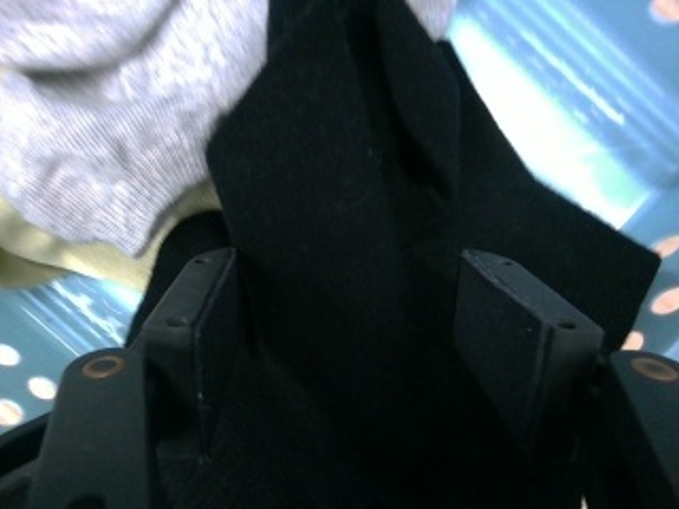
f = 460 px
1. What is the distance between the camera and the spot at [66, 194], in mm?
109 mm
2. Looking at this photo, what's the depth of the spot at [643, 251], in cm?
11.1 cm
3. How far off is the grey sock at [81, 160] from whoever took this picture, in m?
0.107 m
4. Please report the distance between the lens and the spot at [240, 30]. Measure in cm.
12.5 cm
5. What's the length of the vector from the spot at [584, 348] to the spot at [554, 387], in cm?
0.7 cm
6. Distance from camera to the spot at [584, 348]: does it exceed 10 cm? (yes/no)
no
